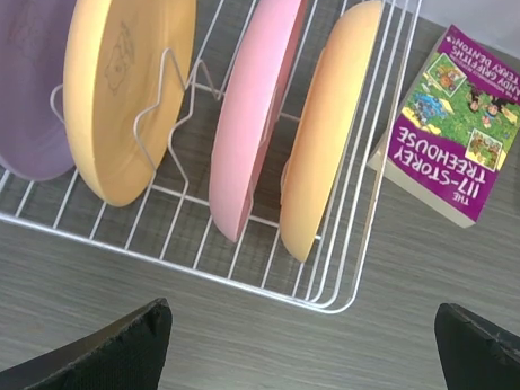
* **length estimate for the yellow plate @ (x=334, y=92):** 16.6 cm
* **the rack @ (x=166, y=229) depth (from camera):** 40.2 cm
